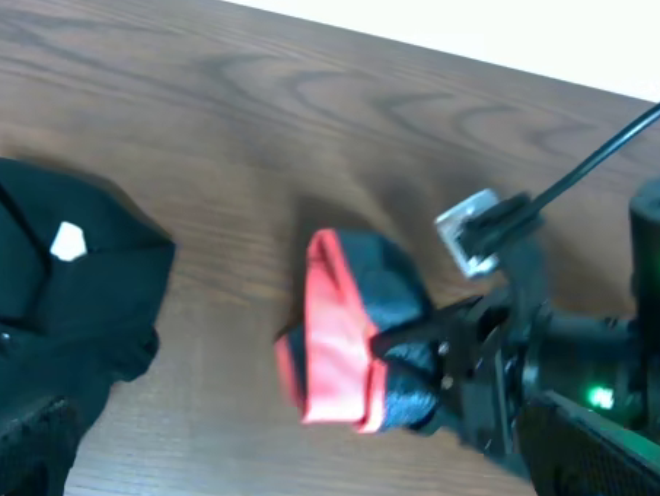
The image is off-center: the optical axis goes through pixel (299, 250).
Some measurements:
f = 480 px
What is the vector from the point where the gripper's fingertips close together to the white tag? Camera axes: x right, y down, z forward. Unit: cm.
(-19.1, -4.1, 29.3)

